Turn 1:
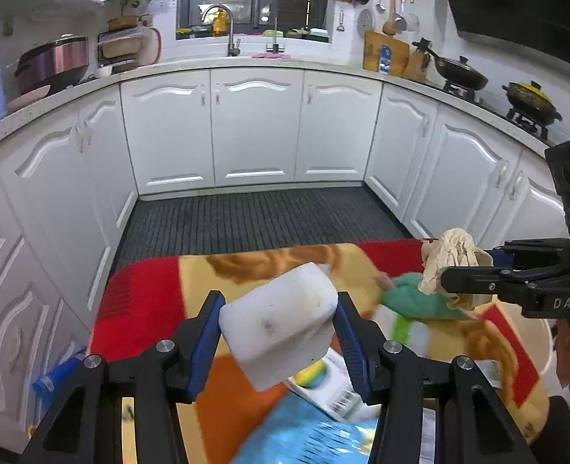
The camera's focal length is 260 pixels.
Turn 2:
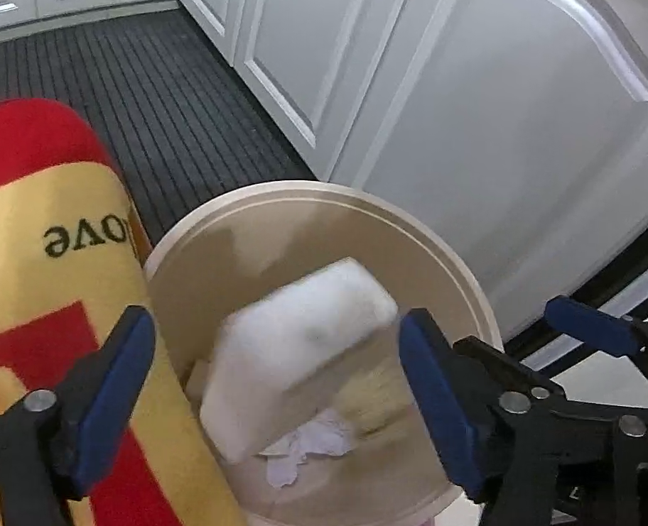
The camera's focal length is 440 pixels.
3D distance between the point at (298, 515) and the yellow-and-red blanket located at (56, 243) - 0.211 m.
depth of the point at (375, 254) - 0.377 m.
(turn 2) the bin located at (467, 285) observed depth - 0.336 m.
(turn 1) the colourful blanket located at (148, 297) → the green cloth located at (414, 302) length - 0.315 m.
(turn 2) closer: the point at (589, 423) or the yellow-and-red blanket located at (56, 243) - The point at (589, 423).
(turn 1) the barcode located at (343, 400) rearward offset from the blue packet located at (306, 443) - 0.038 m.
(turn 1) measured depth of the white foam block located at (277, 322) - 0.104 m.
